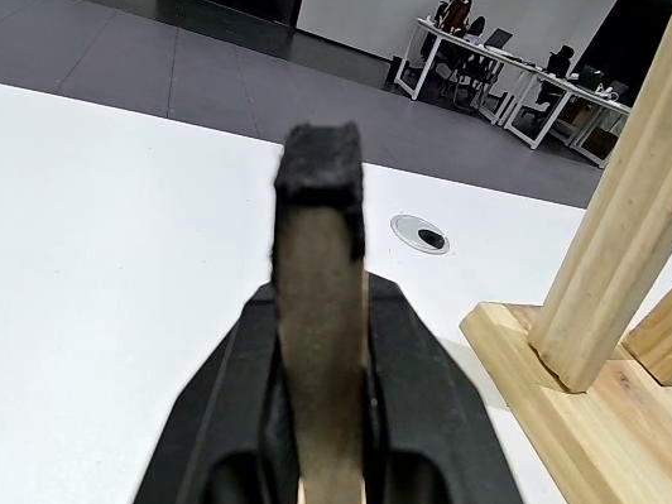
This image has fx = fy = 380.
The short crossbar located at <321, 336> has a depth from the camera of 5.9 cm.
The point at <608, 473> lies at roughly 17.5 cm from the camera.
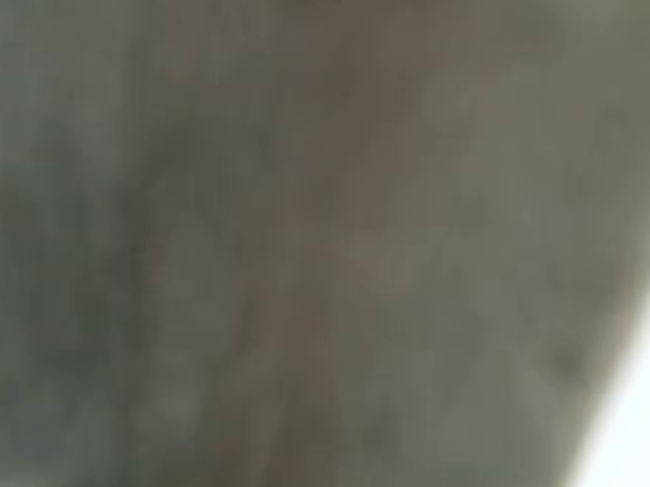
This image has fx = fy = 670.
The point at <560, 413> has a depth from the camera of 5.3 cm.
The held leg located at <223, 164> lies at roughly 4.2 cm from the camera.
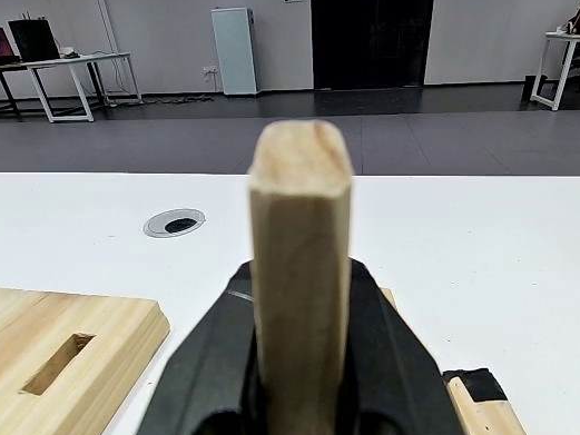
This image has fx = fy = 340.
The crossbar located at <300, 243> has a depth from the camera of 5.0 cm.
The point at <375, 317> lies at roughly 6.5 cm from the camera.
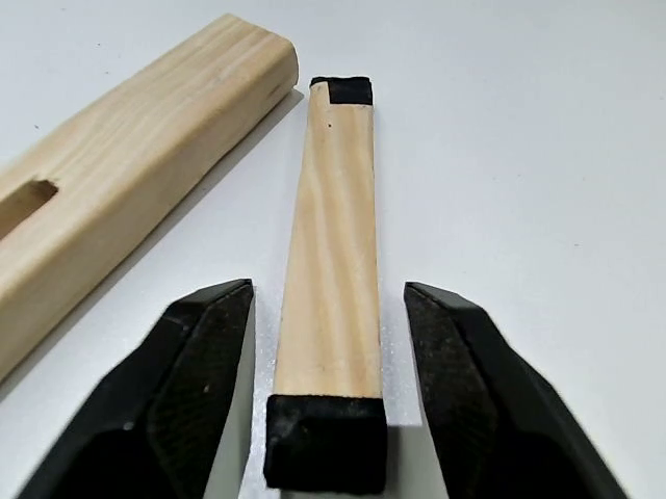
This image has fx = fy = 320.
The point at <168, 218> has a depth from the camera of 11.8 cm.
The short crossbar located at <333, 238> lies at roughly 10.0 cm from the camera.
